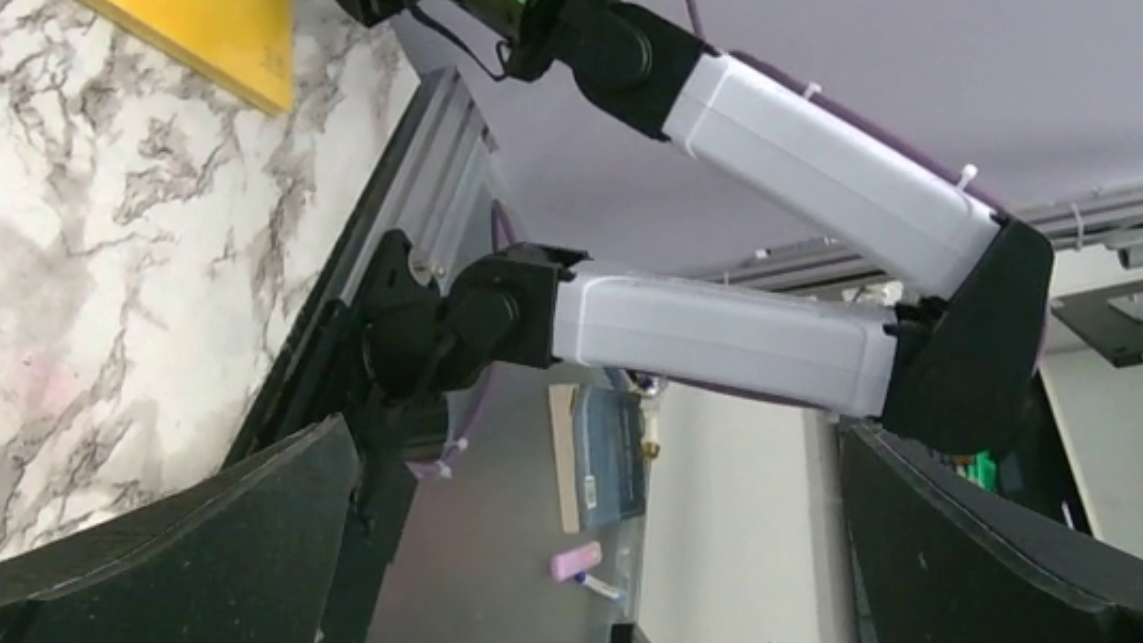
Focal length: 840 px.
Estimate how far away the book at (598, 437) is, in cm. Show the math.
Real size ≈ 14.5 cm
Edge pixels: (593, 388), (607, 524)
Size in pixels = √((607 - 593)² + (524 - 388)²) = 137 px
Depth = focal length × real size / size in pixels = 840 × 14.5 / 137 = 88.9 cm
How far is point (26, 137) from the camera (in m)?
0.349
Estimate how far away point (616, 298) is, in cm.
47.6
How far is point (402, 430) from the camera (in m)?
0.569
